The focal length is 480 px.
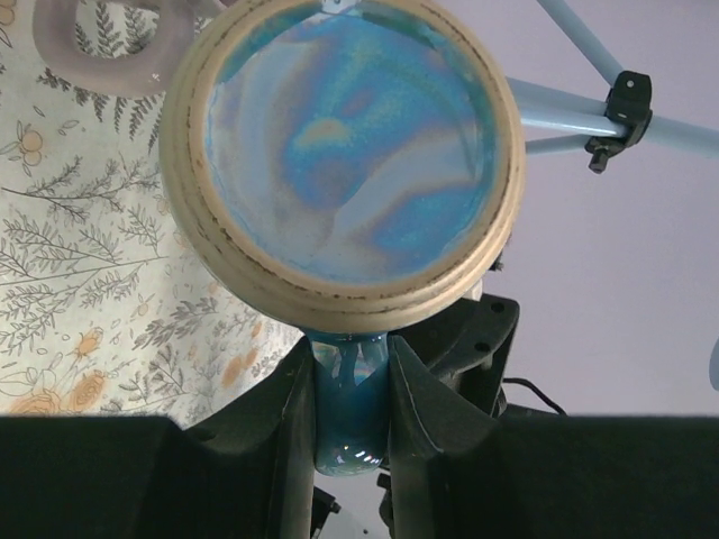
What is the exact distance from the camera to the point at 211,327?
0.45 metres

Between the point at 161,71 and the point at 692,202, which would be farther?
the point at 692,202

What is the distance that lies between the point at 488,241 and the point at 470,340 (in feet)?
0.45

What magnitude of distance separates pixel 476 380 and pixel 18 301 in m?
0.24

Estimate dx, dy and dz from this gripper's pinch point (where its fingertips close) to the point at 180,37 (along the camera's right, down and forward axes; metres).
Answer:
(-0.065, -0.107, 0.031)

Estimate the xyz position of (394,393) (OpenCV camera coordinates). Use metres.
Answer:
(0.008, 0.028, 0.108)

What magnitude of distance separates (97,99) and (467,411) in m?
0.25

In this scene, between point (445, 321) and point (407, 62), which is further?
point (445, 321)

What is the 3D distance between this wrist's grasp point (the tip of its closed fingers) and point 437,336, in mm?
100

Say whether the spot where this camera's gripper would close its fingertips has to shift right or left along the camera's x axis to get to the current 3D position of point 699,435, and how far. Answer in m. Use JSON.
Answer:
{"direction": "right", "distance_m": 0.025}

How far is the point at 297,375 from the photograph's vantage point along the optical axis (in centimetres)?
10.3

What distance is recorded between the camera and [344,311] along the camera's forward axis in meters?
0.10

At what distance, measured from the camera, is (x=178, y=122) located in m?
0.10

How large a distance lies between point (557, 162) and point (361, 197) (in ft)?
2.19

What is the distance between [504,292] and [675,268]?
23.4 cm

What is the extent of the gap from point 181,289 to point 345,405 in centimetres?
29.7

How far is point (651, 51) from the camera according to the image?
0.65m

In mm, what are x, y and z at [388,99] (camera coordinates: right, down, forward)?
(7, -39, 112)

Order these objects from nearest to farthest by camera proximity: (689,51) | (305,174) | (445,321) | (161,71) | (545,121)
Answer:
(305,174) → (161,71) → (445,321) → (545,121) → (689,51)

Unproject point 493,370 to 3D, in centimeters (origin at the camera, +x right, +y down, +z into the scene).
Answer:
(6.8, 5.1, 24.4)

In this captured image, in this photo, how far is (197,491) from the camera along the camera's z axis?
0.149ft

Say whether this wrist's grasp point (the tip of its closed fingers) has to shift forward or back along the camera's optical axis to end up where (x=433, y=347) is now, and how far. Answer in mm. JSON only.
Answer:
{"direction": "forward", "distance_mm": 80}

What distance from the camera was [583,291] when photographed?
70.7cm

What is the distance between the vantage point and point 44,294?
0.26 m

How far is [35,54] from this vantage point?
8.27 inches

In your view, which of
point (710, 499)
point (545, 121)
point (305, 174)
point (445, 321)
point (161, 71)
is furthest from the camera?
point (545, 121)

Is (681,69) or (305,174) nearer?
(305,174)
